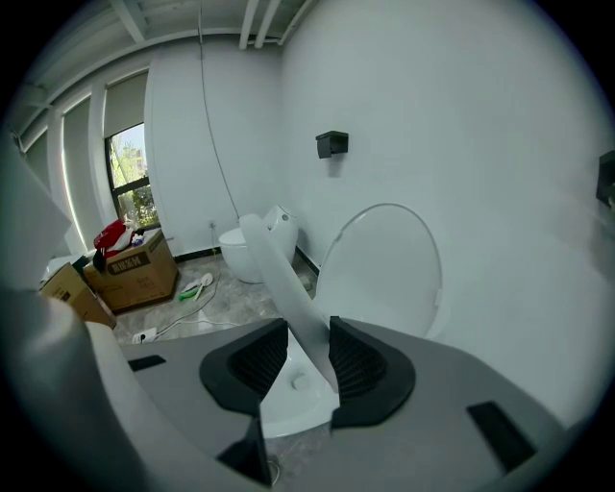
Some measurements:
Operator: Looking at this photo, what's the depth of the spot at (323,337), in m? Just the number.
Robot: 0.104
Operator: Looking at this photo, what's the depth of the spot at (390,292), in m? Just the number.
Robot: 0.270
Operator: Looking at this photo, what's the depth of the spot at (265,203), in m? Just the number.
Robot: 1.685
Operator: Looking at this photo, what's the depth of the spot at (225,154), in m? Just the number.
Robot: 1.264
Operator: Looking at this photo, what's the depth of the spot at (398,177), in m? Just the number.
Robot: 0.471
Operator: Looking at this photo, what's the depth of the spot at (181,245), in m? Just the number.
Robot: 1.428
